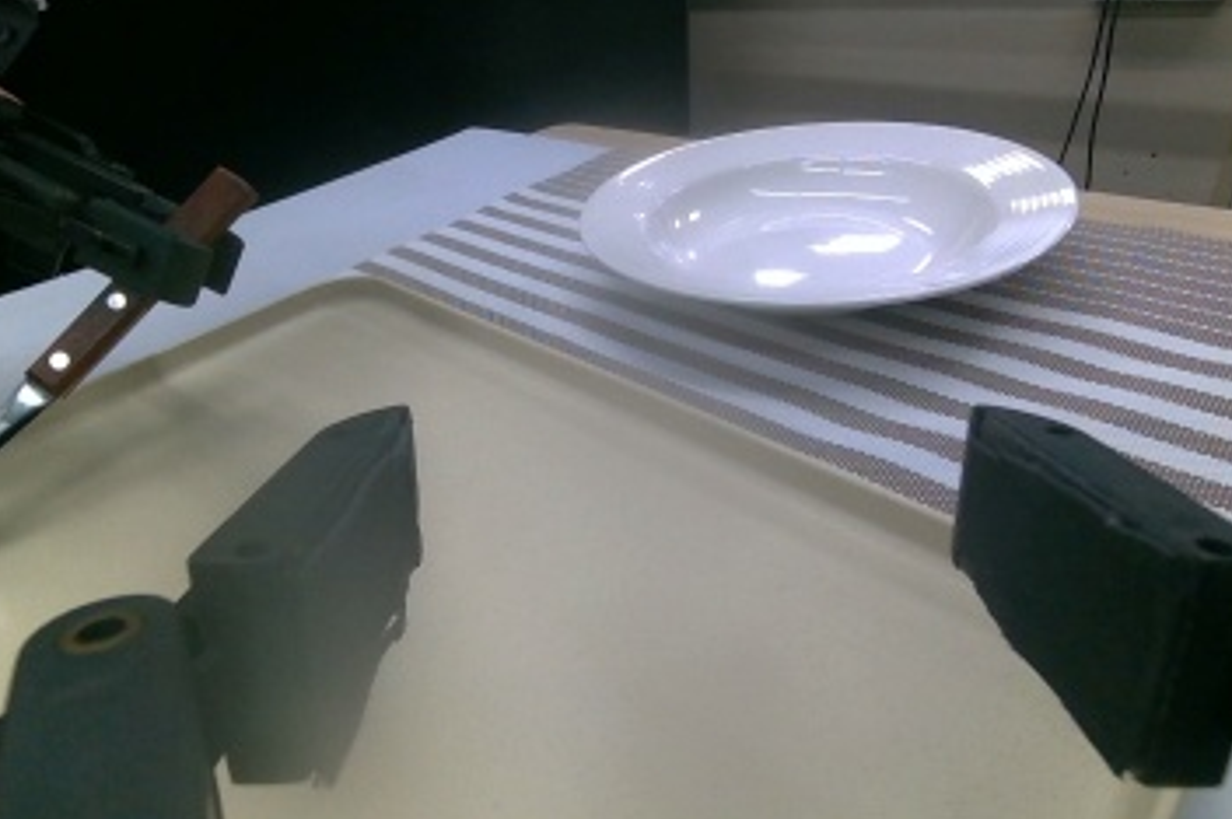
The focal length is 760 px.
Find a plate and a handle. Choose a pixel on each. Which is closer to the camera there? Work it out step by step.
Plate: at (838, 215), depth ≈ 38.4 cm
Handle: at (225, 197), depth ≈ 27.1 cm
Depths: 27.1 < 38.4
Closer to the camera: handle
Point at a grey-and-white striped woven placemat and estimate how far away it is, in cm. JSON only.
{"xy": [1163, 337], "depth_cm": 27.5}
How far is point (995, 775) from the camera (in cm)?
15.4
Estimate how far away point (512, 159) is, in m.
0.560
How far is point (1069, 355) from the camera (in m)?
0.273
